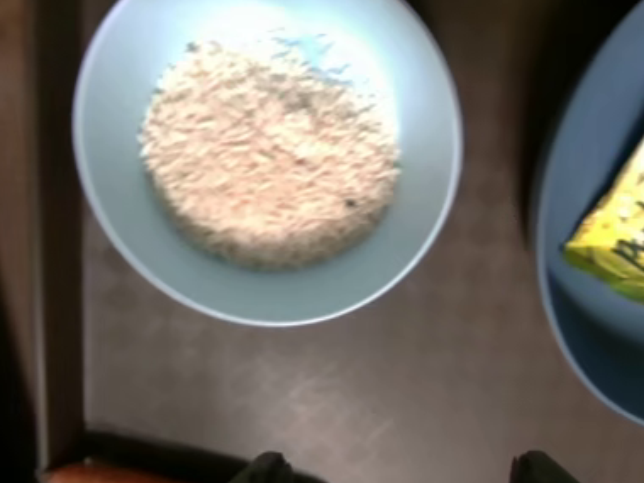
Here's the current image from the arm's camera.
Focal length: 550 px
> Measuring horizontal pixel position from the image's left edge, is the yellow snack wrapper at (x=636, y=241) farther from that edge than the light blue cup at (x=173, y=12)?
yes
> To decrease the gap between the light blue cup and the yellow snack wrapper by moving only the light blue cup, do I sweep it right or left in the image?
right
